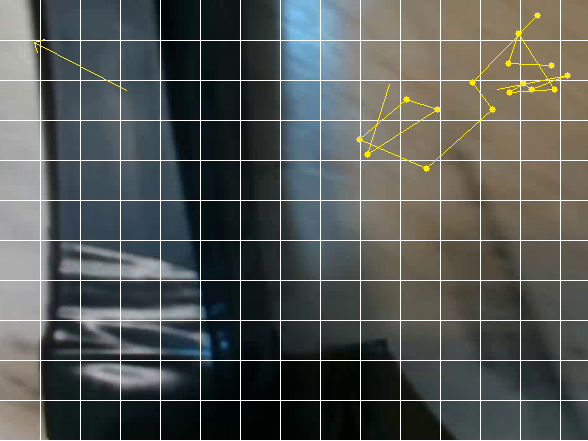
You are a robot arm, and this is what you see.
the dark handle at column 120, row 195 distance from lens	8.4 cm.
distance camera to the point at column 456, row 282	10.8 cm.
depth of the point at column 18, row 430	13.0 cm.
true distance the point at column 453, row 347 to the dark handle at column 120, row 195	5.4 cm.
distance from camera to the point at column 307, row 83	10.1 cm.
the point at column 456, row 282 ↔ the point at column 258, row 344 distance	3.0 cm.
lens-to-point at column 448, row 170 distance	10.2 cm.
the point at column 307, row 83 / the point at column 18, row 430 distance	7.7 cm.
